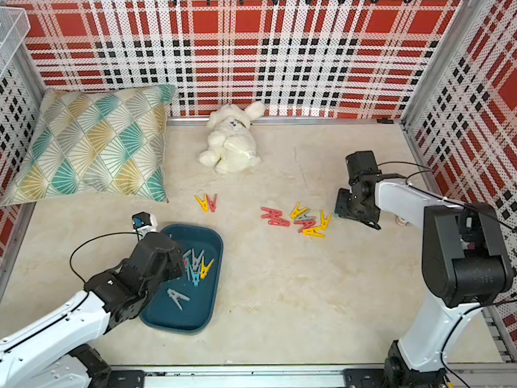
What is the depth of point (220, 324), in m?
0.840
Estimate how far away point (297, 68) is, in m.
1.153
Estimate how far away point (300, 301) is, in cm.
87.0
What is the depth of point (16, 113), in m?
1.075
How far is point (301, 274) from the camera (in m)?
0.905
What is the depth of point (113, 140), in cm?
96.2
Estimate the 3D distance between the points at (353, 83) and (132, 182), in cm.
75.8
